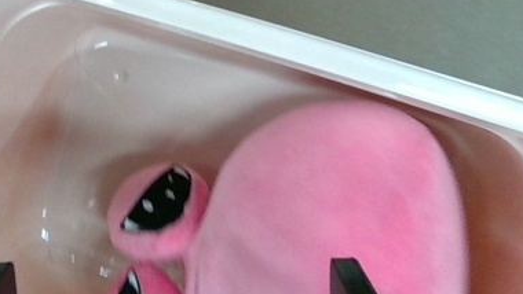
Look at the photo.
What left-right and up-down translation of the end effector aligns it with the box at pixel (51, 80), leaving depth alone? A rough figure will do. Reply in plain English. Approximately 10 centimetres to the left and 3 centimetres up.
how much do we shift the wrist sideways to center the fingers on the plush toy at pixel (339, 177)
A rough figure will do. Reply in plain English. 7 centimetres to the right, more or less.
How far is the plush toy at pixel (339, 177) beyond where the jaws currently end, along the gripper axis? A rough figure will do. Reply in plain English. Looks like 9 centimetres.
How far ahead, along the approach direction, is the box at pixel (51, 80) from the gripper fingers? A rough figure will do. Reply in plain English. Roughly 21 centimetres ahead of the tips.
